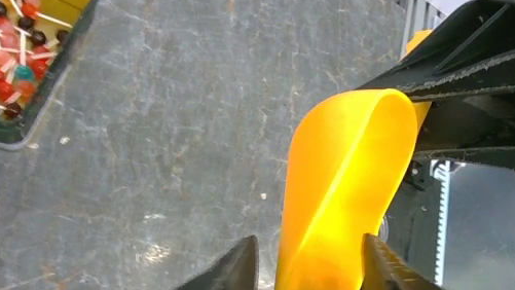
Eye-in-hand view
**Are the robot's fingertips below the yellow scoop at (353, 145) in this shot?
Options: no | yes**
yes

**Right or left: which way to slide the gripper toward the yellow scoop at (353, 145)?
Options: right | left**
right

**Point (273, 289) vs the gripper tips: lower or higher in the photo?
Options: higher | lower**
lower

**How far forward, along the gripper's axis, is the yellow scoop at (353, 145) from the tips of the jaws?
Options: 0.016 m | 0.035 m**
0.016 m

